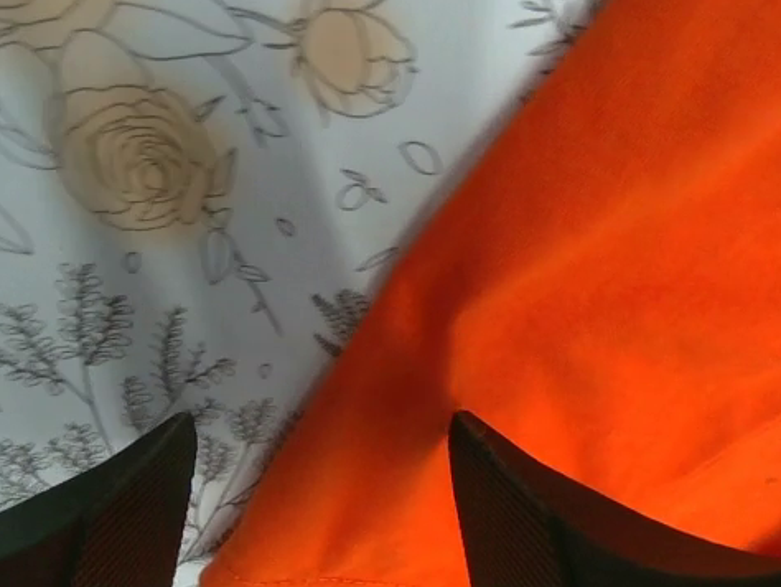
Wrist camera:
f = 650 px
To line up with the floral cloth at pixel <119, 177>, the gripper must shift left.
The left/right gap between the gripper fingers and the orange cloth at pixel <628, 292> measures 63mm right.
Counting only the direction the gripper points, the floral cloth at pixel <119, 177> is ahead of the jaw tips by 11mm.
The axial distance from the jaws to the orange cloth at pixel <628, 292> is 12mm.
